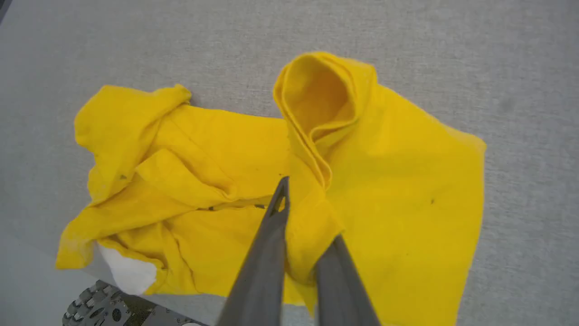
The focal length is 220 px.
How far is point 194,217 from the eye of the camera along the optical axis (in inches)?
6.46

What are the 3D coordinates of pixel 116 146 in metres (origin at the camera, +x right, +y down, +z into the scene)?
(-0.116, -0.011, 0.148)

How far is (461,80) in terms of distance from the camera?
0.15 meters

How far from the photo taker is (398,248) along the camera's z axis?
0.422 ft

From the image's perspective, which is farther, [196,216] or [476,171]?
[196,216]

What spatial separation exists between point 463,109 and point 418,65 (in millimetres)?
42

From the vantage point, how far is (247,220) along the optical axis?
15.8 centimetres

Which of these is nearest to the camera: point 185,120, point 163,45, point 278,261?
point 278,261

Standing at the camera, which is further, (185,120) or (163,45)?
(163,45)

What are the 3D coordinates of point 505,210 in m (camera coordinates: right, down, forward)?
(0.132, 0.029, 0.132)

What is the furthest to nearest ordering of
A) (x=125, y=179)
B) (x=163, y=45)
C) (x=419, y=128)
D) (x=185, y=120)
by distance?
(x=163, y=45) → (x=185, y=120) → (x=125, y=179) → (x=419, y=128)

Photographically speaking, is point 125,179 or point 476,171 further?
point 125,179

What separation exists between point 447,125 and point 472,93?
0.091 feet

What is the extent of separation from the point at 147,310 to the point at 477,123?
633mm

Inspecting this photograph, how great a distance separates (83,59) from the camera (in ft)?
0.80

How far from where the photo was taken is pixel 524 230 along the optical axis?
12.9cm

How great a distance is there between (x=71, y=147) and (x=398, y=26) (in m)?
0.33

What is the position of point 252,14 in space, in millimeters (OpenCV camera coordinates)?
(-33, -132, 194)

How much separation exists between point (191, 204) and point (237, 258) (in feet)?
0.16

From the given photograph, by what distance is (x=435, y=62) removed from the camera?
0.15 metres

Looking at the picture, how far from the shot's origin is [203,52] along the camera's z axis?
0.20m

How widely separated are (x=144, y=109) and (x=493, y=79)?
0.24 meters

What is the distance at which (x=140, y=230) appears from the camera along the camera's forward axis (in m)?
0.16
